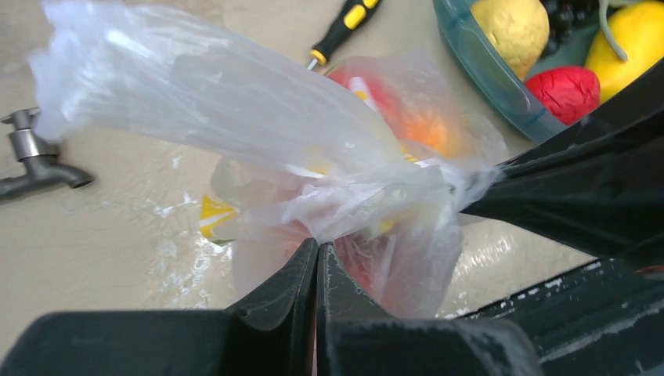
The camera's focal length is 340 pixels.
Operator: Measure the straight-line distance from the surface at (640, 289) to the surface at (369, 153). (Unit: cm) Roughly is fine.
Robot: Around 36 cm, point to point.
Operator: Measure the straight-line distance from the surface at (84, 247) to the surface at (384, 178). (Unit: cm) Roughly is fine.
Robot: Around 30 cm, point to point.
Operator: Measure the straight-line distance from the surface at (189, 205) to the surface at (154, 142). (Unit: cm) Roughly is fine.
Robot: Around 7 cm, point to point.
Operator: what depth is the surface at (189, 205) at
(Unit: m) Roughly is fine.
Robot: 0.32 m or so.
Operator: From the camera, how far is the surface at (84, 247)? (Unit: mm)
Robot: Looks like 311 mm.
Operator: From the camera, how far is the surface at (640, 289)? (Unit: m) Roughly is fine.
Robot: I'd estimate 0.34 m.
